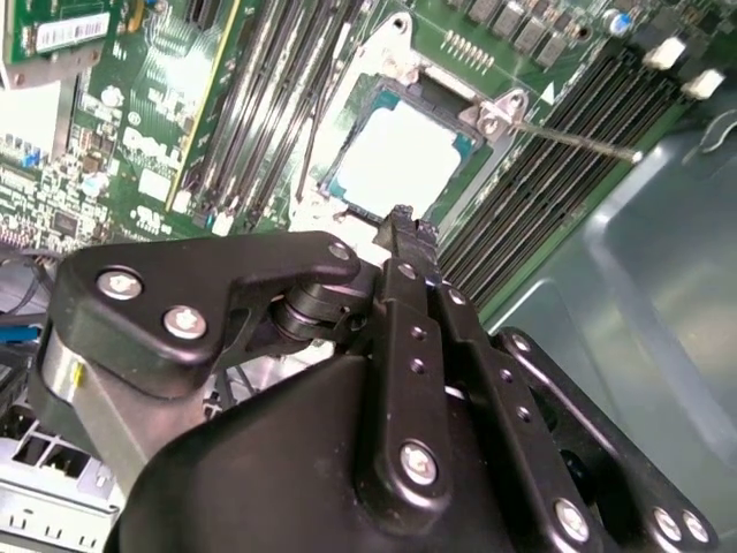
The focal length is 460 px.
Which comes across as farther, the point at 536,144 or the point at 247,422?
the point at 536,144

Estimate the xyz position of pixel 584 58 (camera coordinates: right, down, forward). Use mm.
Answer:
(85, -84, 176)

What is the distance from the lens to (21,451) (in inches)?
9.15

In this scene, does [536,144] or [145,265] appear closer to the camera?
[145,265]

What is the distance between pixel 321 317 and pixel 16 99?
17.6cm

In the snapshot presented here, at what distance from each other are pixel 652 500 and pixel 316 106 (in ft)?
0.56

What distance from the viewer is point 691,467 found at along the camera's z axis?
0.13 metres

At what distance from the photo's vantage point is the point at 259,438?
6.2 centimetres

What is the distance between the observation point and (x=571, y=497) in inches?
2.73

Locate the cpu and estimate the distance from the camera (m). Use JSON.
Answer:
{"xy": [403, 156], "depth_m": 0.194}

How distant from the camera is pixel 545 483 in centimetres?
6.9

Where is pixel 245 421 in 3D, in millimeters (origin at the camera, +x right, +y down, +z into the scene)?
(-17, 21, 64)

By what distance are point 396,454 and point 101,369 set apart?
1.80 inches

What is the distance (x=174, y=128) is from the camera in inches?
7.89

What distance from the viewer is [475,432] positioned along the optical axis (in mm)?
85

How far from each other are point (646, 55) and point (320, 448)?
0.584ft

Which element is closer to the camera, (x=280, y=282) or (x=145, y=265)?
(x=145, y=265)

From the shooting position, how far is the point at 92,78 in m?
0.19
